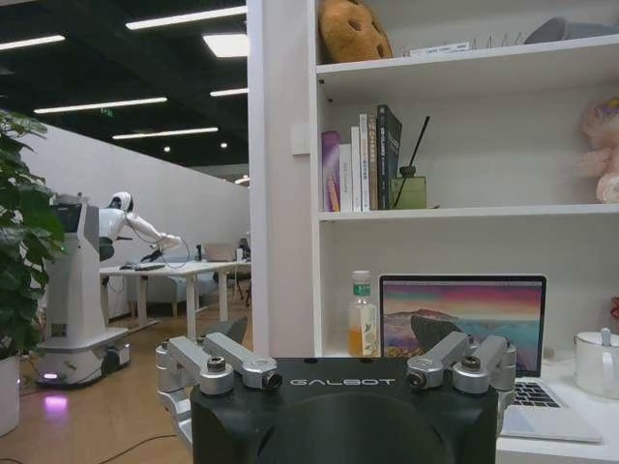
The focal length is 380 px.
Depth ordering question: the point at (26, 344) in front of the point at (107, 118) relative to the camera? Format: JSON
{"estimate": true}
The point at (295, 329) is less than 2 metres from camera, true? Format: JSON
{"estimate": true}
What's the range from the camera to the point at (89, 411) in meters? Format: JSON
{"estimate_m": 2.24}
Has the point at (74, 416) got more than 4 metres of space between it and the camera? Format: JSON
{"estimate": false}
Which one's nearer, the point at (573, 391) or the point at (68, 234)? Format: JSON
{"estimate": "point at (573, 391)"}
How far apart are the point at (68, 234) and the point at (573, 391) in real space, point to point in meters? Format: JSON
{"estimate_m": 2.88}
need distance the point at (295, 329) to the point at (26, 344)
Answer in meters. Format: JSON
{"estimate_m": 1.81}
